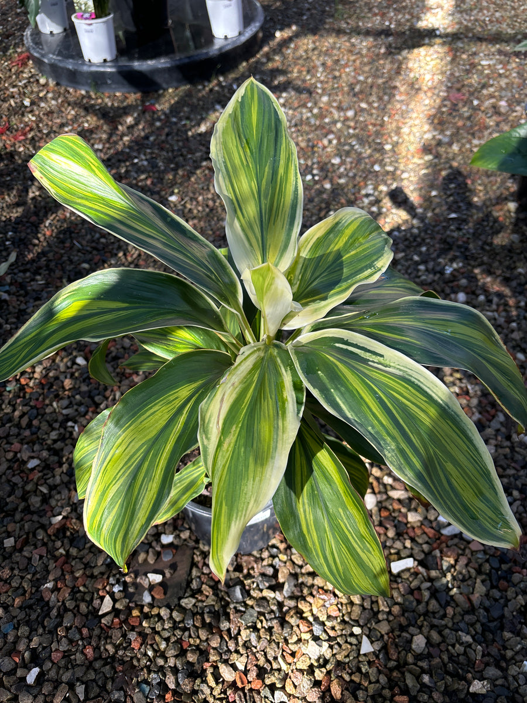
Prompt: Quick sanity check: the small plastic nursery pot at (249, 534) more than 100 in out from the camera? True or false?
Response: False

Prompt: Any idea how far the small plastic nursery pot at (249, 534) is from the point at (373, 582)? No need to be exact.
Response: ~34 cm

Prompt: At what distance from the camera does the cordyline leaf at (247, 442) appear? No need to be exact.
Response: ~81 cm

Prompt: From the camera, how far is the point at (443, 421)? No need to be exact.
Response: ~80 cm

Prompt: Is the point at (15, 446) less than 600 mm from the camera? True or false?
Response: False

